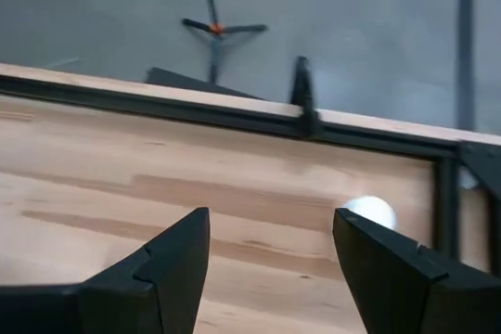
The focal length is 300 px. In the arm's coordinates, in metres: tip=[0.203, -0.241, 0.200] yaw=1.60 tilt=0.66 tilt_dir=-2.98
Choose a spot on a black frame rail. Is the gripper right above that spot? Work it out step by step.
Black frame rail: at (490, 160)
Where the gripper would land: (278, 246)
Gap right in the image: about 0.222 m
Gap up in the image: about 0.086 m
Image right, in the arm's axes = (cos(yaw), sin(yaw)) = (cos(1.60), sin(1.60)) = (-0.029, 1.000)
Image up, in the arm's axes = (-sin(yaw), cos(yaw)) = (-1.000, -0.029)
Move = gap right * image right + gap up * image up = 0.222 * (-0.029, 1.000) + 0.086 * (-1.000, -0.029) = (-0.092, 0.220) m
New position = tip + move = (0.203, -0.241) + (-0.092, 0.220) = (0.111, -0.021) m
Distance to move = sqrt((-0.092)^2 + 0.220^2) = 0.238 m
Lined up (within 0.02 m)? 0.238 >= 0.02, so no
